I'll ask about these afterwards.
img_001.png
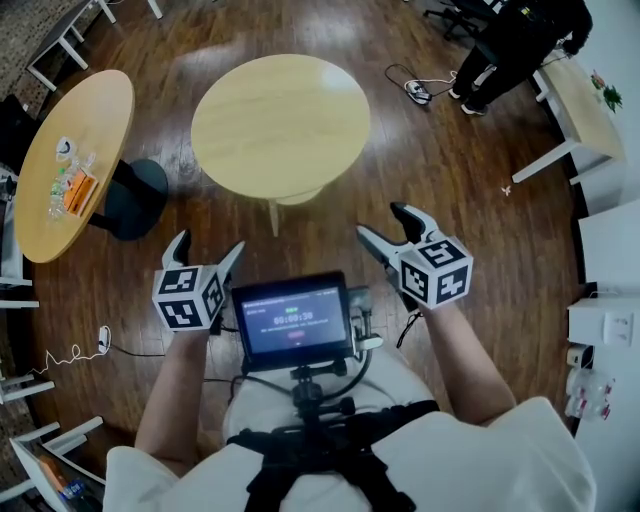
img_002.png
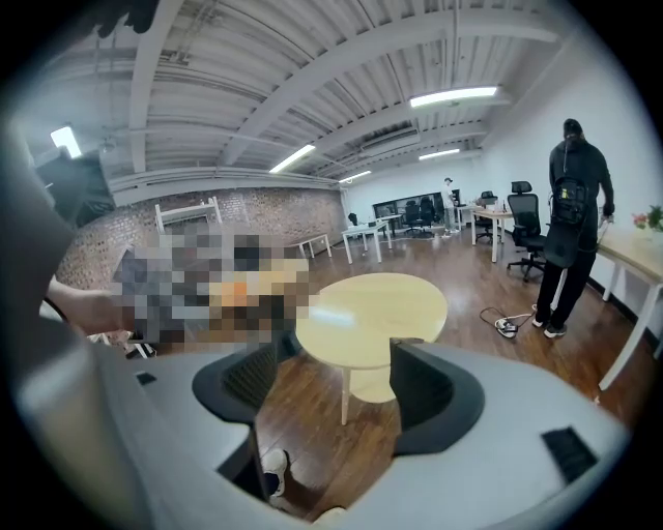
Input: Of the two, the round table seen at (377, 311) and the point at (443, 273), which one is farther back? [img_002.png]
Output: The point at (443, 273).
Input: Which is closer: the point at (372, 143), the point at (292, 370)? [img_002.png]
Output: The point at (292, 370).
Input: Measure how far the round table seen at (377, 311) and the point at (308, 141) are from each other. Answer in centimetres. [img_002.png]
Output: About 384 cm.
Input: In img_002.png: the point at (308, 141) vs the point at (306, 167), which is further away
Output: The point at (306, 167).
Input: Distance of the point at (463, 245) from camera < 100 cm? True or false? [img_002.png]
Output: False.
